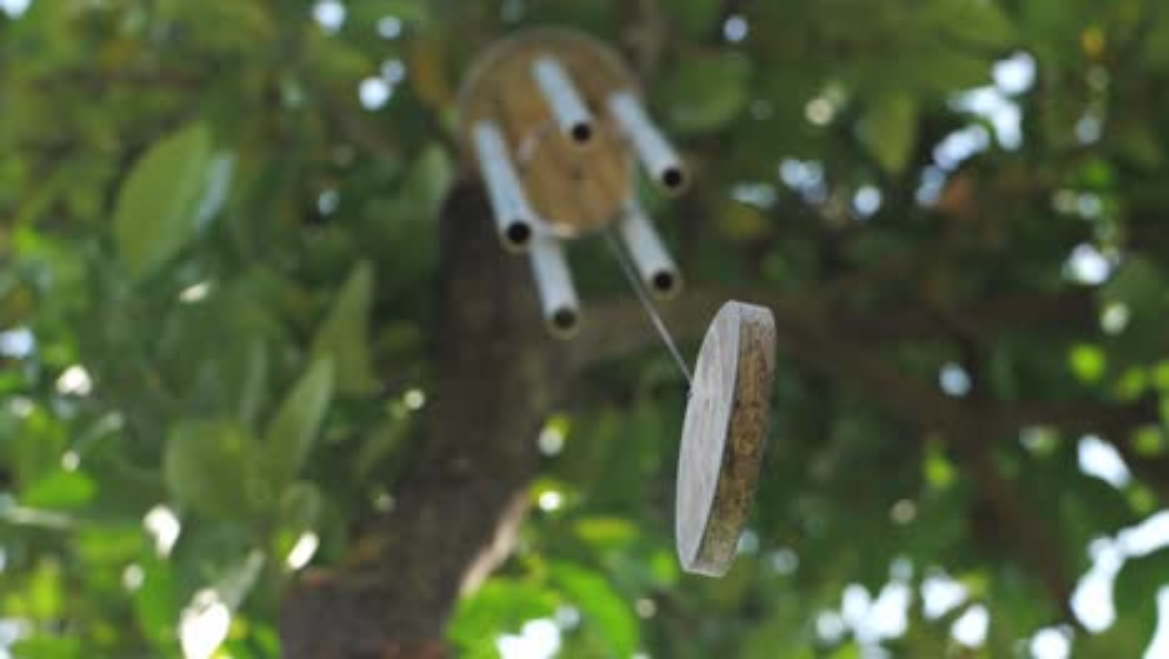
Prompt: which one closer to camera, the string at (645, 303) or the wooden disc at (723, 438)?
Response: wooden disc

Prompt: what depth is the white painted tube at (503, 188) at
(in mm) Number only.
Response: 1111

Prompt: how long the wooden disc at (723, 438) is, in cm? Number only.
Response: 7.8

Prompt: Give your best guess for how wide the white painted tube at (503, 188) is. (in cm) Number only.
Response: 1.3

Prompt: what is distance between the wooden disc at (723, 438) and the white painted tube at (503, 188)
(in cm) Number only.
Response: 37.0

